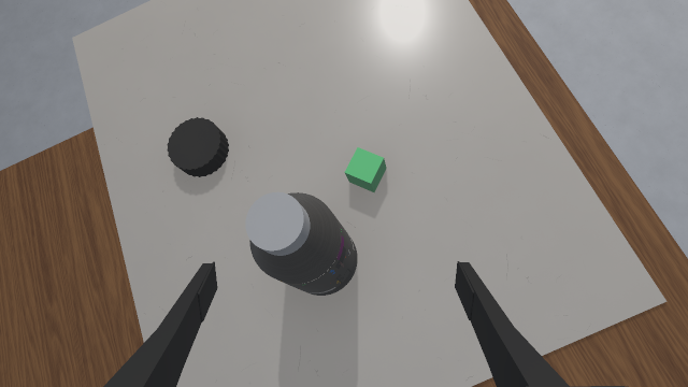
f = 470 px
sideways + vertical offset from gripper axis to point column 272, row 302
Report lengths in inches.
1.8in to the left, 4.4in down.
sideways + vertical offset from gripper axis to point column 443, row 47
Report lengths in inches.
3.3in to the right, 2.1in up.
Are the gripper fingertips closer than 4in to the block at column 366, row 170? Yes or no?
No.
